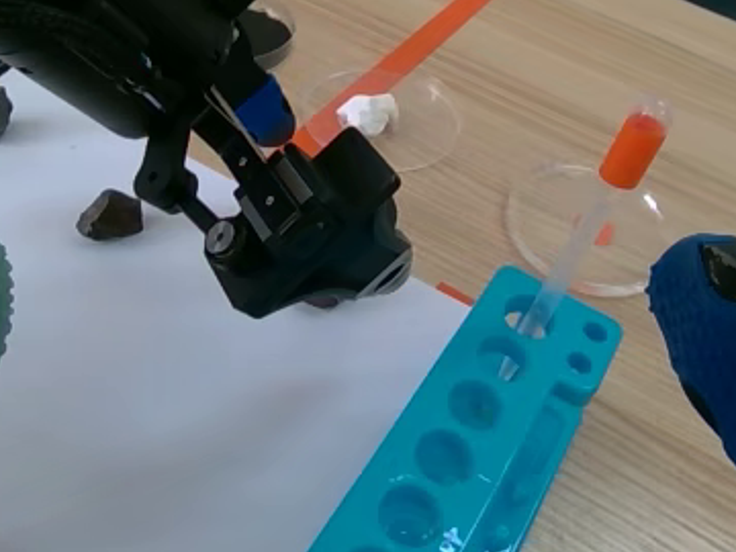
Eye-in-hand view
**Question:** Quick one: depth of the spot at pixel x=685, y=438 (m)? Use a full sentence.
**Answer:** In this image, the depth of the spot at pixel x=685, y=438 is roughly 0.350 m.

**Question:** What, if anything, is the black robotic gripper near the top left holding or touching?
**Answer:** It can't be told for sure, because the gripper's body hides its tip and a small dark object is only partly visible beneath it.

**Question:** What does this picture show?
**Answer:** A black robotic gripper is over a white sheet on a wooden table, with dark rocks, clear round dishes, and a teal rack holding a clear tube-like item with an orange top.

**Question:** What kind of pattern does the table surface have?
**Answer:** Light wood grain

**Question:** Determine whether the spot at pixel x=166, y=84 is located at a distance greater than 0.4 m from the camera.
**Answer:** No

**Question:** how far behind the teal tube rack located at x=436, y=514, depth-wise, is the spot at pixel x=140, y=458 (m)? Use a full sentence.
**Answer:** With the teal tube rack located at x=436, y=514 set to zero depth, the spot at pixel x=140, y=458 sits at 0.076 m.

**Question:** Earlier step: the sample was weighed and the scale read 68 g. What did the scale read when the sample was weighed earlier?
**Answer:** 68 g

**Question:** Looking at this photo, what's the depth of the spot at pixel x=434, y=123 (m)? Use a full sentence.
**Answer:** The distance between the lens and the spot at pixel x=434, y=123 is 0.471 m.

